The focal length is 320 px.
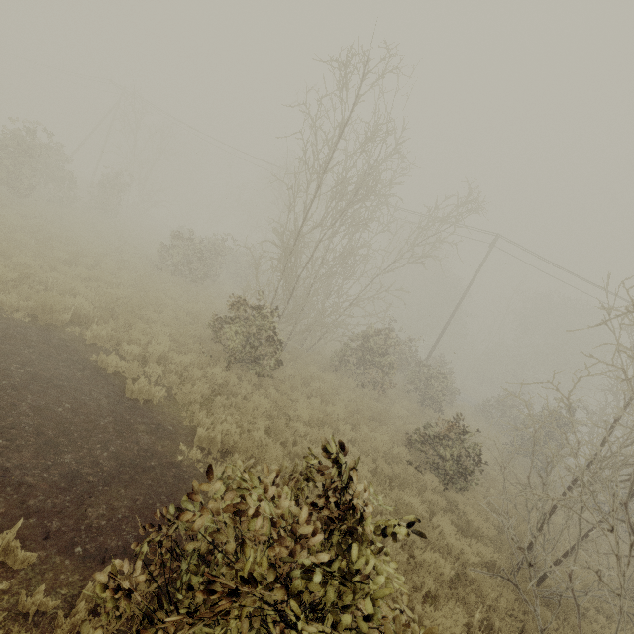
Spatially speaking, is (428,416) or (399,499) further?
(428,416)

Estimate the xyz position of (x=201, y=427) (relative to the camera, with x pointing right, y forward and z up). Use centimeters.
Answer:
(-229, 630, -220)

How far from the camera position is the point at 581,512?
17.6 ft

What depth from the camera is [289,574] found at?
1820mm

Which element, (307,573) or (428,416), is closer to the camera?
(307,573)

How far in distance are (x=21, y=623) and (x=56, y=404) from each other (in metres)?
3.44

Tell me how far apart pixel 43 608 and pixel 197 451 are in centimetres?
294

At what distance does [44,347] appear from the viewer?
6824 mm

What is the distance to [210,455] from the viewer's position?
623 cm

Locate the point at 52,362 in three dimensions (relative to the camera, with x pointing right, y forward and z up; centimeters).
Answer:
(-543, 652, -93)

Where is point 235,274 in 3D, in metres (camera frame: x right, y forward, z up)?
(-6.65, 25.78, 3.42)

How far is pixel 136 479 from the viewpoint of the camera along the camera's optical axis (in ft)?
16.0

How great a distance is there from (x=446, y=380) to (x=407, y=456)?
378 inches

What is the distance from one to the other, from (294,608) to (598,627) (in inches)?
339

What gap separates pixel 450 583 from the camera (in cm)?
606

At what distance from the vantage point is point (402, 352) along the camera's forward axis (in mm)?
19875

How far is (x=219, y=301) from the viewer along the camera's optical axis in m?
17.1

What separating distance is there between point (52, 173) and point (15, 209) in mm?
8018

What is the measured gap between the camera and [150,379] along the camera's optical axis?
7656mm

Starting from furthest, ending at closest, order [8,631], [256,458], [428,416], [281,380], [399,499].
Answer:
1. [428,416]
2. [281,380]
3. [399,499]
4. [256,458]
5. [8,631]

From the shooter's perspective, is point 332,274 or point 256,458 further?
point 332,274

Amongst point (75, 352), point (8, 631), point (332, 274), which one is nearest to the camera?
point (8, 631)
